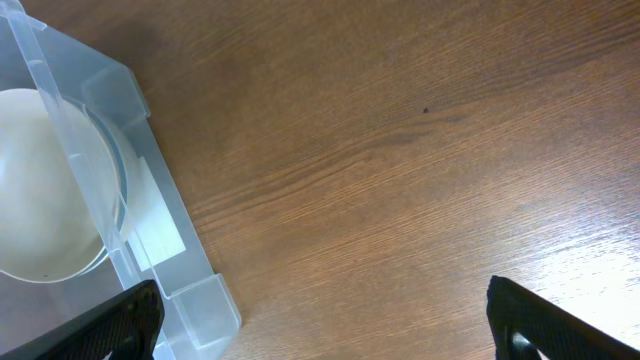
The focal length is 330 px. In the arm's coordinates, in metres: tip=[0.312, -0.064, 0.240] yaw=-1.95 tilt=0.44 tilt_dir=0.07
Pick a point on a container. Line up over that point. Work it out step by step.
Container: at (50, 64)
Spot straight below the gripper: (366, 204)
Error right in the picture: about -0.253 m
Error up in the picture: about 0.123 m
Picture right, in the arm's axes = (cos(yaw), sin(yaw)) = (cos(-1.95), sin(-1.95)) = (-0.370, -0.929)
Picture up, in the arm's axes = (-sin(yaw), cos(yaw)) = (0.929, -0.370)
Move = error right * picture right + error up * picture up = -0.253 * (-0.370, -0.929) + 0.123 * (0.929, -0.370) = (0.208, 0.190) m
New position = tip + move = (0.312, -0.064) + (0.208, 0.190) = (0.520, 0.126) m
Distance to move = sqrt(0.208^2 + 0.190^2) = 0.282 m
Lined up to begin with (within 0.02 m)? 0.282 >= 0.02, so no
